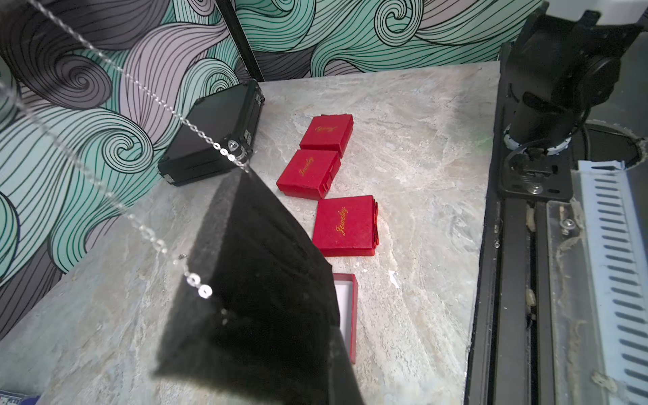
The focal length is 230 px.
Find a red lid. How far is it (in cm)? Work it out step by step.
Pixel: (309, 173)
Edges: (297, 196), (319, 150)
Size in pixels = sqrt((319 - 297)^2 + (196 - 150)^2) = 51 px
Physical size: about 8.5 cm
Distance from the camera = focal length * physical size / size in pixels = 230 * 8.5 / 51 = 38.3 cm
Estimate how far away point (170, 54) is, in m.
0.608
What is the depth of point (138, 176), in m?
0.589
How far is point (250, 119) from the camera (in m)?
0.550
